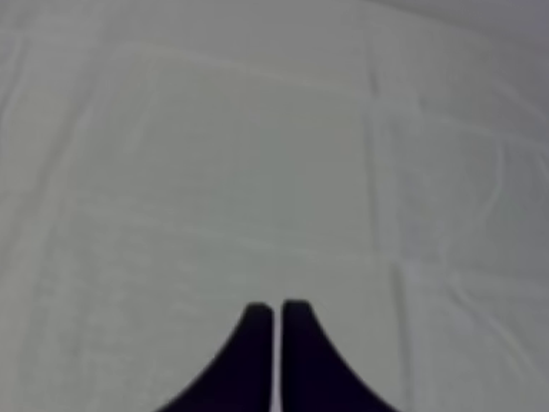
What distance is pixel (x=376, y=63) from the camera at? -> About 52.0 cm.
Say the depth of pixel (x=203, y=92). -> About 43.8 cm.
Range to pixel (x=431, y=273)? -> About 35.4 cm.
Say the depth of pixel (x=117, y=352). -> About 27.4 cm.
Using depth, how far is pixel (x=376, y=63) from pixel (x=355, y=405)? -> About 48.7 cm.
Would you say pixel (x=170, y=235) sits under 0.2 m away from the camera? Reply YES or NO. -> NO.
